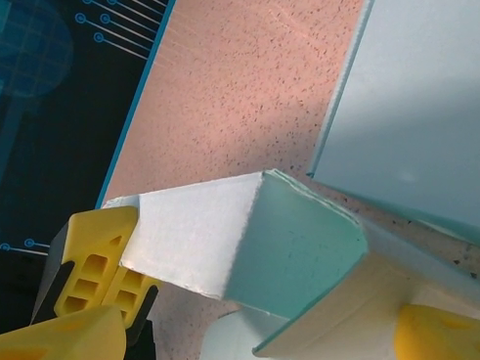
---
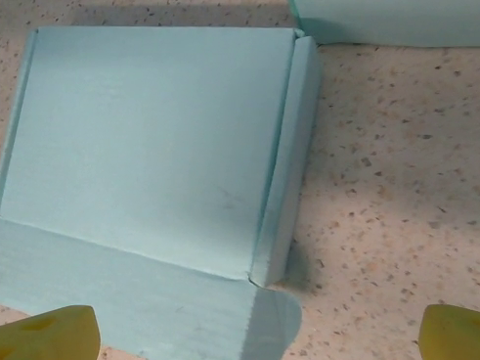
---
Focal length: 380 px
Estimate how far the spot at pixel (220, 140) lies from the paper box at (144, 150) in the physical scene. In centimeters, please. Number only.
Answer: 3.7
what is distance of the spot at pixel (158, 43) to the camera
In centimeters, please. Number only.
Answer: 17.5
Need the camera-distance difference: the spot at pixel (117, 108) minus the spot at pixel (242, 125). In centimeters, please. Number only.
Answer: 2.3
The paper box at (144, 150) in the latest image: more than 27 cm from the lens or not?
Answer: no
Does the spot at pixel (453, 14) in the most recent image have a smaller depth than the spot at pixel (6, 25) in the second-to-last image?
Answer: yes
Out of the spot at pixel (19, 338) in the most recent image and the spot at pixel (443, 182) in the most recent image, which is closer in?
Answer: spot at pixel (19, 338) in the most recent image
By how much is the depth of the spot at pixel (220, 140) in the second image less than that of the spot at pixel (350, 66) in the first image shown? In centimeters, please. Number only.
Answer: 2.4
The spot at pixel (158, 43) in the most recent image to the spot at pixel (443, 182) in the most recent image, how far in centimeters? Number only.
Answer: 14.1
